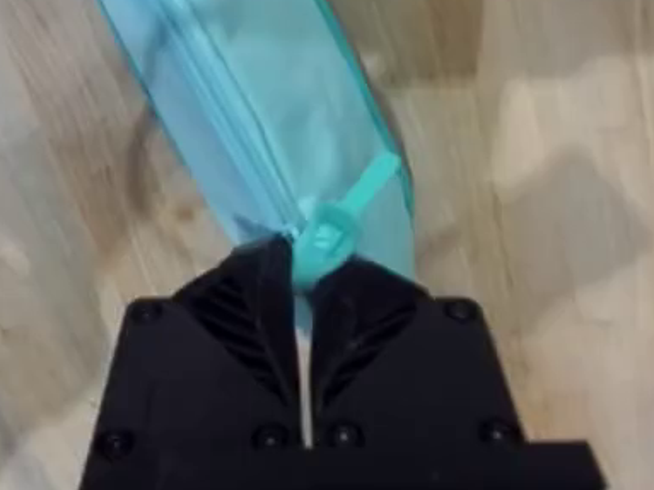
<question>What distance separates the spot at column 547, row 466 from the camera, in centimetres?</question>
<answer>11.1cm</answer>
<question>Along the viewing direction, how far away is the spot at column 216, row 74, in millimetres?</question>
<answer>202mm</answer>
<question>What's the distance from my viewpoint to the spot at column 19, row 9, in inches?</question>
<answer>11.0in</answer>
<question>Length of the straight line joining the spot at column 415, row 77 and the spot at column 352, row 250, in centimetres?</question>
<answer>12.4cm</answer>
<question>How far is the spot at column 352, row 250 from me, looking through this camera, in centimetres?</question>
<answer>19.3cm</answer>
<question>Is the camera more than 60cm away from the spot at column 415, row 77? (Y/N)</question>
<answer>N</answer>
